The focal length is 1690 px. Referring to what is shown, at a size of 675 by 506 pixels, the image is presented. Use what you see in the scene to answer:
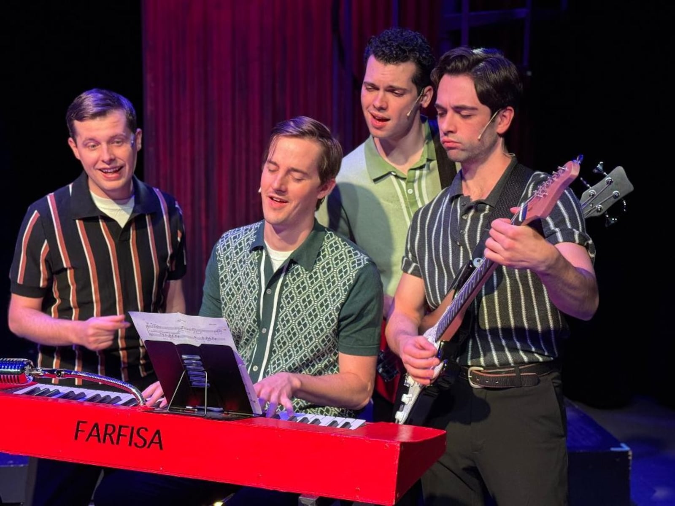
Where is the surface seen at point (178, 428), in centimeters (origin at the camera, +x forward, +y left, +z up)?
(419, 39, -44)

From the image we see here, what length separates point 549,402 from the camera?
4910 mm

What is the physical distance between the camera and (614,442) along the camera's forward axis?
748cm

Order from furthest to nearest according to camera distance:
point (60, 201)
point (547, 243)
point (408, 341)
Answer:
point (60, 201), point (408, 341), point (547, 243)

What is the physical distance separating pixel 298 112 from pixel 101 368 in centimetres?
388

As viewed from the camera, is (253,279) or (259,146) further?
(259,146)

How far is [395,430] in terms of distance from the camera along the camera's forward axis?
160 inches

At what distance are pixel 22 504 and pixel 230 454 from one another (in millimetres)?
1303

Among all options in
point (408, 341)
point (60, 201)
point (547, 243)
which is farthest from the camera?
point (60, 201)

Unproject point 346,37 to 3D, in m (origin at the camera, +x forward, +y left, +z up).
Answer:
(9.31, -0.05, 1.19)

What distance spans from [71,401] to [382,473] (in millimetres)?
1066

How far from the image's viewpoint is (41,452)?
4.40 meters

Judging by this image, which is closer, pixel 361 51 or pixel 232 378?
pixel 232 378

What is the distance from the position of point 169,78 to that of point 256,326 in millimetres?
4493

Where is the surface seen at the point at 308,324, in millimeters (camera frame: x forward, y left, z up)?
(5406, 93, -229)

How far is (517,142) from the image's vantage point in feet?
33.2

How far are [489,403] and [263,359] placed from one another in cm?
85

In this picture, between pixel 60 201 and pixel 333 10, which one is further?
pixel 333 10

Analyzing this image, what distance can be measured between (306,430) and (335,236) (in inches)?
70.1

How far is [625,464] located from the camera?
732 centimetres

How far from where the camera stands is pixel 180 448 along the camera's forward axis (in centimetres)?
417

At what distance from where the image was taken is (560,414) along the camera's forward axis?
16.3 feet

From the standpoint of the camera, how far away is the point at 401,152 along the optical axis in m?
6.77
